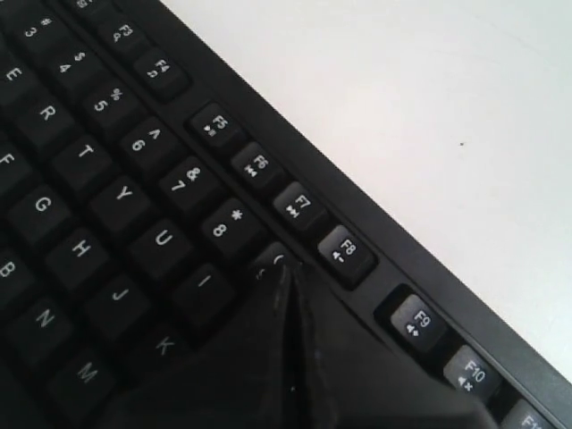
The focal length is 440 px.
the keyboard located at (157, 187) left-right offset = Left: 4 centimeters.
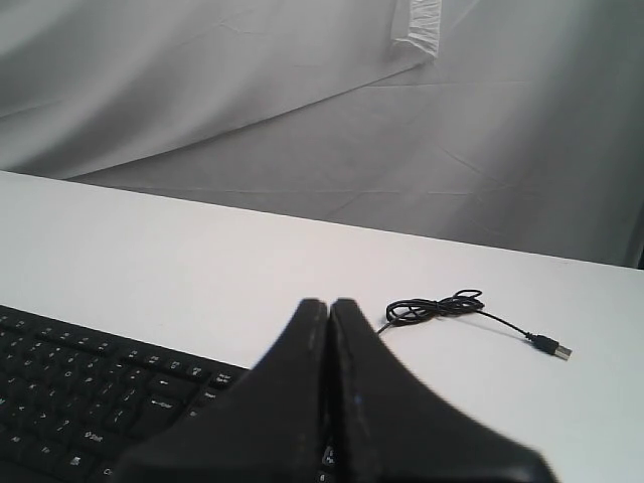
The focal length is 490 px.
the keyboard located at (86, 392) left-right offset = Left: 17 centimeters.
